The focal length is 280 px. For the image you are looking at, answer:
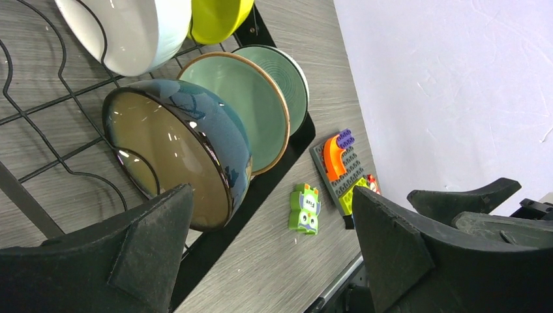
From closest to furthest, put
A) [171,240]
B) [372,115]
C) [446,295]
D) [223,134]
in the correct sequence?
[446,295] < [171,240] < [223,134] < [372,115]

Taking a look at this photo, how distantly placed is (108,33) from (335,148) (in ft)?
1.227

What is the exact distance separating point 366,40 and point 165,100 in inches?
24.50

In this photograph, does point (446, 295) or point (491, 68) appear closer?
point (446, 295)

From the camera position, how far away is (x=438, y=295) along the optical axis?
70 millimetres

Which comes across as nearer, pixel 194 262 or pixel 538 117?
pixel 194 262

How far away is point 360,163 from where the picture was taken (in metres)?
0.570

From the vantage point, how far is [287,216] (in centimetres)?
40.8

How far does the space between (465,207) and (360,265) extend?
27.9cm

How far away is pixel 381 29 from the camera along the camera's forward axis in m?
0.642

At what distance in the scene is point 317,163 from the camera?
48.0 cm

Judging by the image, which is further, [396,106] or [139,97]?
[396,106]

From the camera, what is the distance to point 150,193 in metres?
0.251

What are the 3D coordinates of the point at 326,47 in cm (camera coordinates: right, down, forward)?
(10.7, -23.9, 60.3)

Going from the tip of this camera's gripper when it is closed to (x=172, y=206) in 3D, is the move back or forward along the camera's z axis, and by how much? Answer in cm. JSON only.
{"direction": "back", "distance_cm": 3.0}

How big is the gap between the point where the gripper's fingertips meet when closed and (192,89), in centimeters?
9.1

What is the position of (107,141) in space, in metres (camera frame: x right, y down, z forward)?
(-0.136, -0.014, 0.226)

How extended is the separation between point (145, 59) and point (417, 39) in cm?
59.6

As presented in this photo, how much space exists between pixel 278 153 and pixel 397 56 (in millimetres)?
517

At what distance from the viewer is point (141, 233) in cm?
9.2

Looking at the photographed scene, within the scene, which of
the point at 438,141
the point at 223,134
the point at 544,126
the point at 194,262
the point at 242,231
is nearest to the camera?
the point at 223,134

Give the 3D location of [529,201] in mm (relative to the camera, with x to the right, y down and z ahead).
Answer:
(259, 44, 285)

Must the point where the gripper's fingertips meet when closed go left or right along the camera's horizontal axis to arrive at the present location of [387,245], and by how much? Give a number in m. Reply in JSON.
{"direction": "right", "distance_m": 0.042}

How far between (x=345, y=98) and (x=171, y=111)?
52.3 cm

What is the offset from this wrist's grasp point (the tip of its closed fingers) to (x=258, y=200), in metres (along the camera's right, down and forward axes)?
(-0.016, 0.025, 0.135)

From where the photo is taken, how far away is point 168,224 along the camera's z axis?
115 mm

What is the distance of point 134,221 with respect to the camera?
9.1cm
